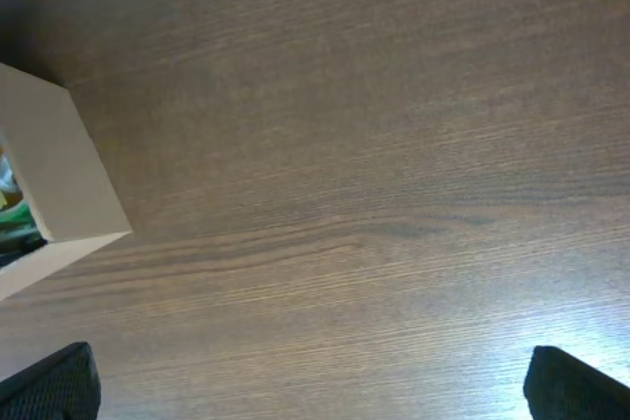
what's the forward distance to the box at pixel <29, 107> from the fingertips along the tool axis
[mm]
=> In the pointing direction, the distance still to close between the jaws and the box at pixel <29, 107> is 246 mm.
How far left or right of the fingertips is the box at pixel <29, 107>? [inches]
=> The lateral offset of the box at pixel <29, 107> from the gripper fingertips is 8.2 in to the left.
